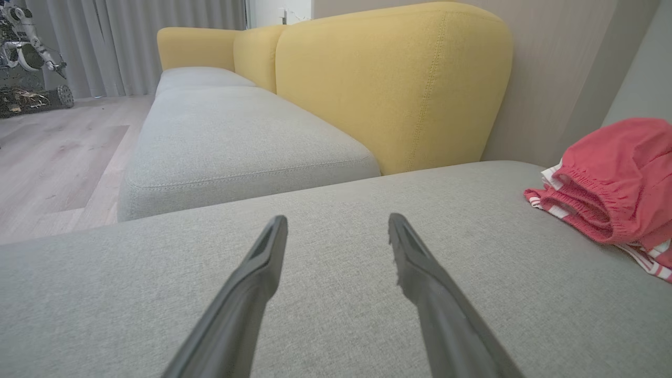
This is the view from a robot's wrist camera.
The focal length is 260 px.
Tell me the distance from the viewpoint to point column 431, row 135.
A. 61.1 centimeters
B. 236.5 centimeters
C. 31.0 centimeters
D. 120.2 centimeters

A.

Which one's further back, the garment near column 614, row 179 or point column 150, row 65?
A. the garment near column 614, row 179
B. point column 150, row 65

B.

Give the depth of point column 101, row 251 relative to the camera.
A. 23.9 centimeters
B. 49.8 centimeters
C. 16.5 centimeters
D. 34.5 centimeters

A.

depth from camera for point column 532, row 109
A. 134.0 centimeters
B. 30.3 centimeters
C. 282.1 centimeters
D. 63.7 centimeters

D.

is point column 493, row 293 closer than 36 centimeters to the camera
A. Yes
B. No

A.

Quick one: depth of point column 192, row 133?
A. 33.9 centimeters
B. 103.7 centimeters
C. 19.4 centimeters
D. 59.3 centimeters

D.

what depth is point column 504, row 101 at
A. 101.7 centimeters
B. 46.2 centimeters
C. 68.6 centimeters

C.

